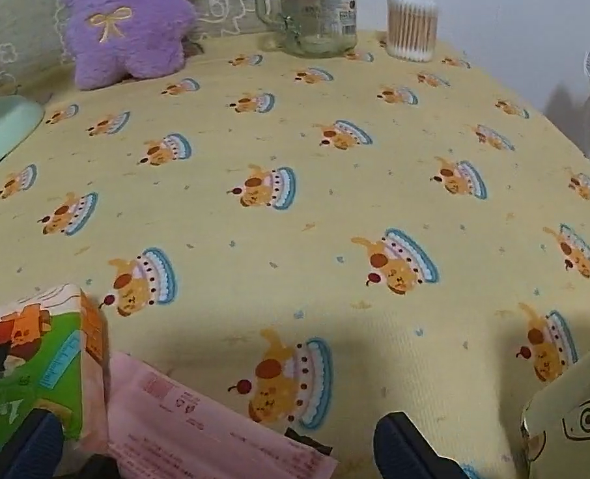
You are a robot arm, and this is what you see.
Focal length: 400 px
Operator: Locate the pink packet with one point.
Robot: (221,461)
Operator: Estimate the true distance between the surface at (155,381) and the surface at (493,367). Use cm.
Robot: 13.1 centimetres
